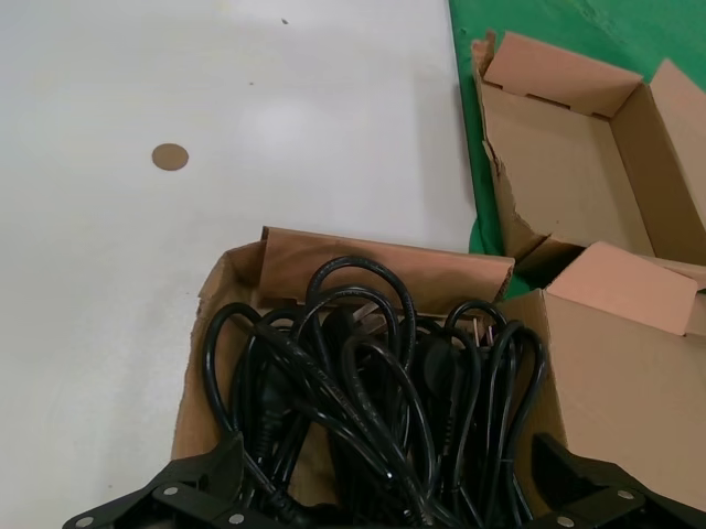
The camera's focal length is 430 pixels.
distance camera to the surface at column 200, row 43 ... 39.4 centimeters
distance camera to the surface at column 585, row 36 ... 57.3 centimeters
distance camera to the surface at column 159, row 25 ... 39.1 centimeters
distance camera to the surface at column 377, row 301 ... 26.3 centimeters
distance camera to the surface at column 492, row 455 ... 25.9 centimeters
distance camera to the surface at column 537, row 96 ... 47.8 centimeters
